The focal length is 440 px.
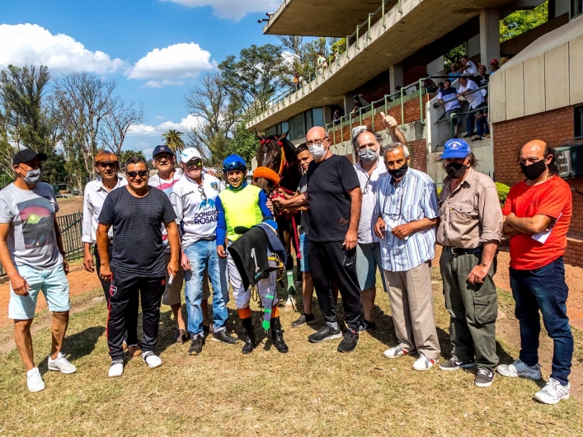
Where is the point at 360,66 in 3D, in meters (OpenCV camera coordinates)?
(3.21, -7.07, 20.45)

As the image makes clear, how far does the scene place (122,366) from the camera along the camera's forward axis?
13.3ft

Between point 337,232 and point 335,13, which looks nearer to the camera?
point 337,232

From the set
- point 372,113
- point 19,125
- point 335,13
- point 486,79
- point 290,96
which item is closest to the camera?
point 486,79

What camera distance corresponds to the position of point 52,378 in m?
4.02

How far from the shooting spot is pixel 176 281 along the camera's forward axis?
191 inches

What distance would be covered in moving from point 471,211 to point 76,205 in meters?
36.5

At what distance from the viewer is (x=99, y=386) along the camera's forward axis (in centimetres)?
382

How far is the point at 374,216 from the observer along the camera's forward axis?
4.25 meters

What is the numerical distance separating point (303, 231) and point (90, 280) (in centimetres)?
671

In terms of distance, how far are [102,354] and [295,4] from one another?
21.5 metres

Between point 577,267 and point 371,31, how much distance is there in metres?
13.5

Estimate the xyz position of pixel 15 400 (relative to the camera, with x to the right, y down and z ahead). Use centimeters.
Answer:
(-233, 153, 362)

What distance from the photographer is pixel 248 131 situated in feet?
136

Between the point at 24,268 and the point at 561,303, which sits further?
the point at 24,268

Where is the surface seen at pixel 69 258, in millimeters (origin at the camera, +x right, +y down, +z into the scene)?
(-6598, 1190, 12815)

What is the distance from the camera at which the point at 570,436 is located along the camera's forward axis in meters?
2.80

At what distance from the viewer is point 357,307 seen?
4327mm

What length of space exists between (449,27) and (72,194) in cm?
5425

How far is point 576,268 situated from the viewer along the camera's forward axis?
6.74 meters

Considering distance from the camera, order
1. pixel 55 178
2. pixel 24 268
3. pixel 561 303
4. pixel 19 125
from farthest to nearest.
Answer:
pixel 55 178, pixel 19 125, pixel 24 268, pixel 561 303

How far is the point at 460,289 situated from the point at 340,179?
145 cm

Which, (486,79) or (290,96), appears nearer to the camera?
(486,79)
